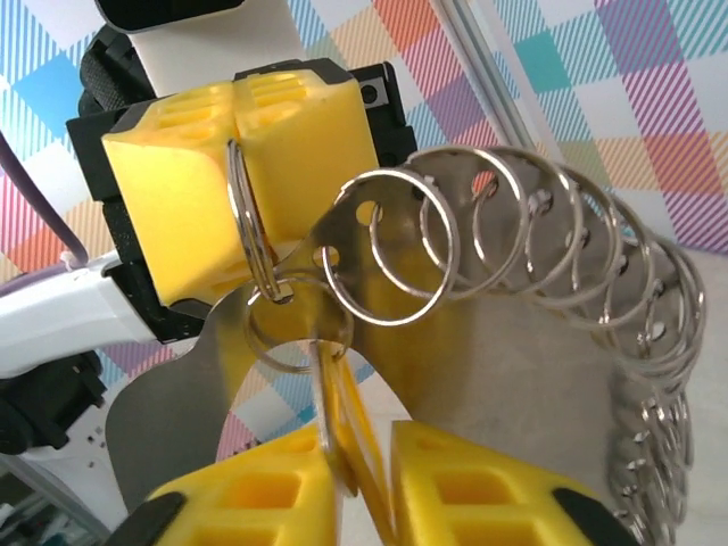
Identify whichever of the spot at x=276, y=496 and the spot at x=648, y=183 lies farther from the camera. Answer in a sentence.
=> Comparing how far the spot at x=276, y=496 and the spot at x=648, y=183 are from the camera, the farther is the spot at x=648, y=183.
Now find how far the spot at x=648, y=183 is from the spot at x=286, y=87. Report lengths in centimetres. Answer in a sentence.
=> From the spot at x=286, y=87 to the spot at x=648, y=183 it is 69.7 centimeters.
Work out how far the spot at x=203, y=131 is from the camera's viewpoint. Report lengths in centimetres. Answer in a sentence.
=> The spot at x=203, y=131 appears at a camera distance of 7.4 centimeters.
